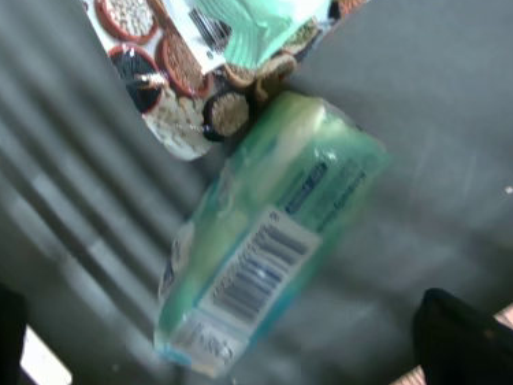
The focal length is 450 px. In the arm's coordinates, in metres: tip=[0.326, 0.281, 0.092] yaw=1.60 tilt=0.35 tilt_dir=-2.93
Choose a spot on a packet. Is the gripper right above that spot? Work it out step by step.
Packet: at (282, 200)
Spot straight below the gripper: (214, 282)
Gap right in the image ≈ 0.017 m
Gap up in the image ≈ 0.022 m
Image right, in the arm's axes = (cos(yaw), sin(yaw)) = (cos(1.60), sin(1.60)) = (-0.029, 1.000)
Image up, in the arm's axes = (-sin(yaw), cos(yaw)) = (-1.000, -0.029)
Move = gap right × image right + gap up × image up = 0.017 × (-0.029, 1.000) + 0.022 × (-1.000, -0.029) = (-0.022, 0.016) m
Goal = tip + move = (0.326, 0.281) + (-0.022, 0.016) = (0.304, 0.297) m
Length of the move = √((-0.022)² + 0.016²) = 0.027 m
Lined up (within 0.02 m)? 0.027 ≥ 0.02, so no
